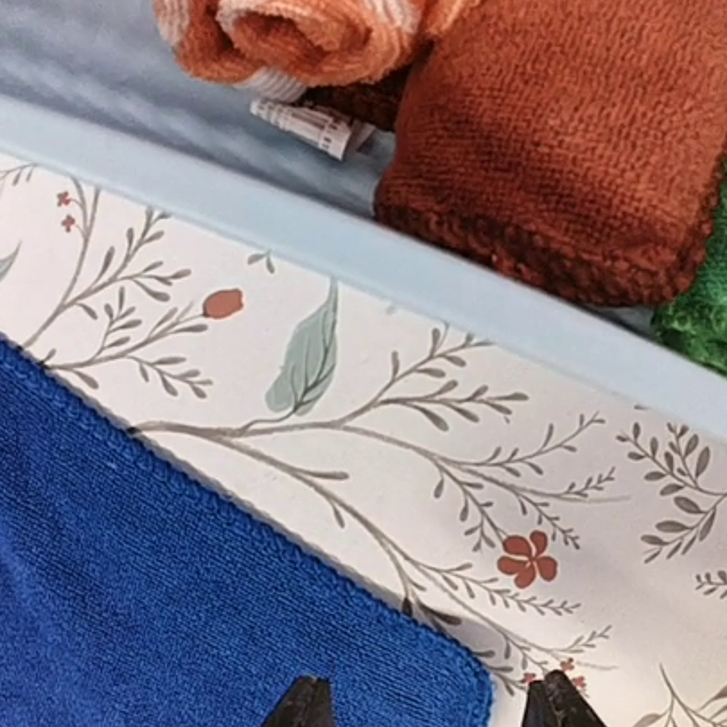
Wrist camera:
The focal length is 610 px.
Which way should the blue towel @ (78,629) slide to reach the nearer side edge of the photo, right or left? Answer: Left.
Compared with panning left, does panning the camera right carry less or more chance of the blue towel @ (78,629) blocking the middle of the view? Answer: Less.
